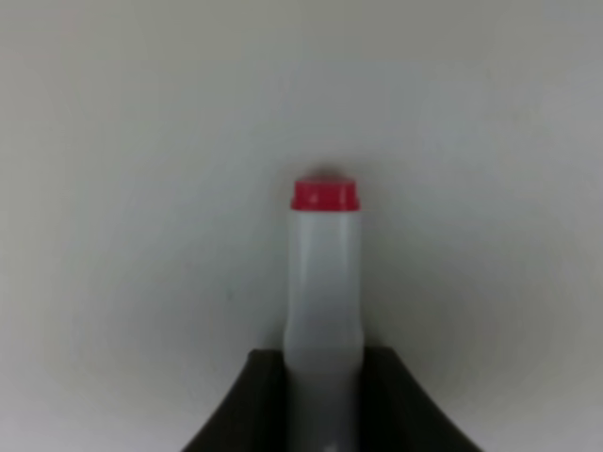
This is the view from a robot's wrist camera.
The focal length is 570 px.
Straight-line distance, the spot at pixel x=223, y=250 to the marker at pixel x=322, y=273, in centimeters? 3.0 cm
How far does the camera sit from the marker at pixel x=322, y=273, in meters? 0.104 m
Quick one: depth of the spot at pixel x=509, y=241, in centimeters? 12.4 cm
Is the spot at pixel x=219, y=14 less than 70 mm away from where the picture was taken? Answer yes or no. No
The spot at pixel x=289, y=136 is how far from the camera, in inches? 4.7 in
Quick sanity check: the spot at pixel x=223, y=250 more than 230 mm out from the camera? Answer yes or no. No
